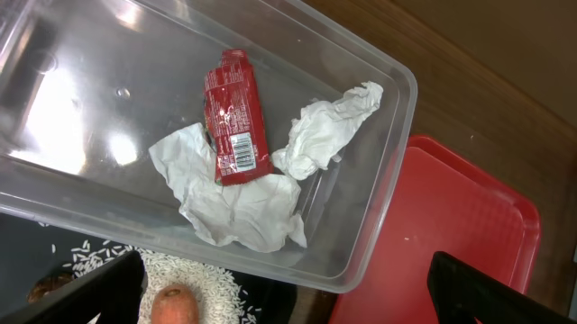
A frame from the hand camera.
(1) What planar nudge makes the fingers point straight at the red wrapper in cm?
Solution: Left by 4.7 centimeters, up by 0.1 centimeters
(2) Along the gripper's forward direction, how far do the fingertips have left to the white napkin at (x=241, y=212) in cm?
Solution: Approx. 14.4 centimeters
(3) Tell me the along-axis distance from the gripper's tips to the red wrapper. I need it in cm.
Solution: Approx. 17.2 centimeters
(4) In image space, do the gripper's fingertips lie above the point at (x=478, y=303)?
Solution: Yes
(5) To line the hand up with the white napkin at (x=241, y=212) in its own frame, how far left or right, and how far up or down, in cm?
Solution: Left by 4.2 centimeters, down by 8.2 centimeters
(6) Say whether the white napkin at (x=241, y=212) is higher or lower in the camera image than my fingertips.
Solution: Higher
